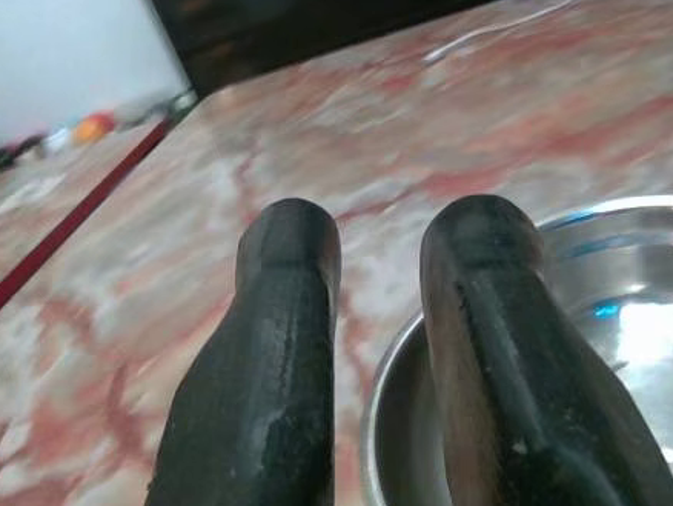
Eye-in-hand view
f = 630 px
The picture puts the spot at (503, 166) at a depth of 45 cm.
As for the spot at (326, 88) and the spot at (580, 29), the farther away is the spot at (326, 88).
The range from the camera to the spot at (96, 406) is 38 cm.
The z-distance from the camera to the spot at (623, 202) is 27 cm.
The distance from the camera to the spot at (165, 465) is 7 cm.
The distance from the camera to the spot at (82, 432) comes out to 36 cm.
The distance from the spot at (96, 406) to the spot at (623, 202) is 31 cm.
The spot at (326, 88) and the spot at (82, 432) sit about 53 cm from each other.
